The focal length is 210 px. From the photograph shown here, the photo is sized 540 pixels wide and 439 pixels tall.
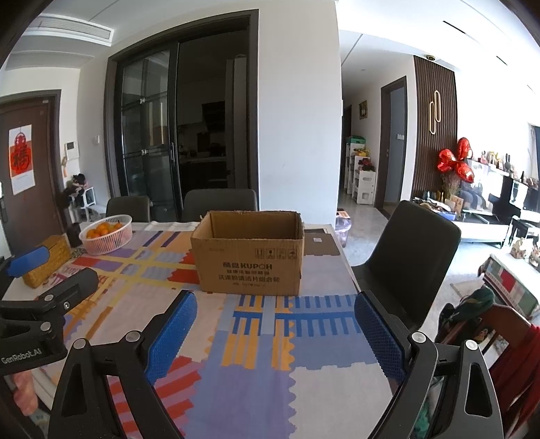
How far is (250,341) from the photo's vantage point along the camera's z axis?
347 millimetres

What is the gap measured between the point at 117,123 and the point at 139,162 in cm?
51.6

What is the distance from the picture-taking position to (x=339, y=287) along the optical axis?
48.5 cm

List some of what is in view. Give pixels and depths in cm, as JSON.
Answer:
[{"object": "counter", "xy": [238, 384], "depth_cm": 26.0}]

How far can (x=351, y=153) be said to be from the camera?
381.8 cm

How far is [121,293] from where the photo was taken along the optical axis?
0.45 m

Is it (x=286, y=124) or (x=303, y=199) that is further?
(x=303, y=199)

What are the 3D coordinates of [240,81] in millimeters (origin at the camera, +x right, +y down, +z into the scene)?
(-245, -1135, 1483)

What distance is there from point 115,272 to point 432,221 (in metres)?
1.09

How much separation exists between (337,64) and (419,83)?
141.6 cm

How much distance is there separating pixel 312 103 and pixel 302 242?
129.3 centimetres

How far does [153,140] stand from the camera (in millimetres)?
1653

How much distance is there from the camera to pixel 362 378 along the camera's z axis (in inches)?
9.91

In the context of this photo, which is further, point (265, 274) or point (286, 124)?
point (286, 124)

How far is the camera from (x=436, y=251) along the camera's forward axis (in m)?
0.55

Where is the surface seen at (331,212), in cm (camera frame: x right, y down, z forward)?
(48.1, -5.8, 162.4)

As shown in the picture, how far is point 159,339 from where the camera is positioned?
0.225ft

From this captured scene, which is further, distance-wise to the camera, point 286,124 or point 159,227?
point 286,124
